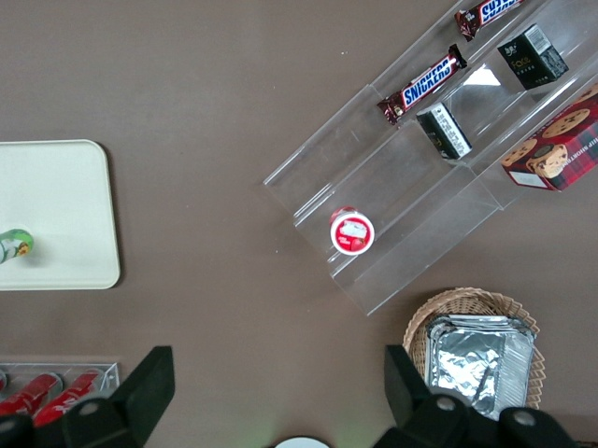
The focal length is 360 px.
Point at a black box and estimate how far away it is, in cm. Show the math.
Location: (533, 58)
Opposite edges: (517, 36), (549, 81)
Apparent span = sqrt((549 - 517)^2 + (81 - 36)^2) = 55 px
True span ≈ 6.9 cm
Depth = focal length * true span / apparent span = 360 * 6.9 / 55 = 45.2 cm
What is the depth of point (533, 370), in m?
0.62
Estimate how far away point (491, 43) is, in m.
0.55
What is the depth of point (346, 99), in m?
0.59
